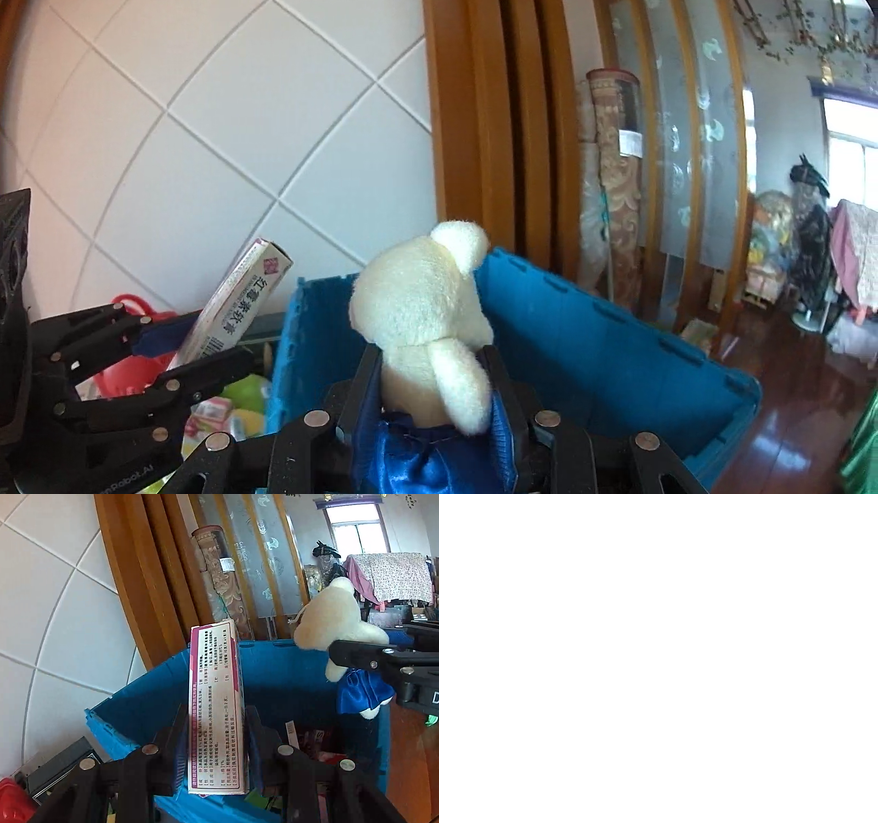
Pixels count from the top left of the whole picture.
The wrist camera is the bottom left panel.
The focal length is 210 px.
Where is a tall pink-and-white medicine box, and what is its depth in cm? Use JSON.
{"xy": [215, 671], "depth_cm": 11.2}
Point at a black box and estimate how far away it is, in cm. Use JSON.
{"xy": [59, 767], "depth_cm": 40.9}
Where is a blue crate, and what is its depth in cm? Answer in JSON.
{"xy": [289, 675], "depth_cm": 49.6}
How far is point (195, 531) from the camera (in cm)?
116.4
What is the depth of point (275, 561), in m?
1.339
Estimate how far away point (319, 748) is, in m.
0.440
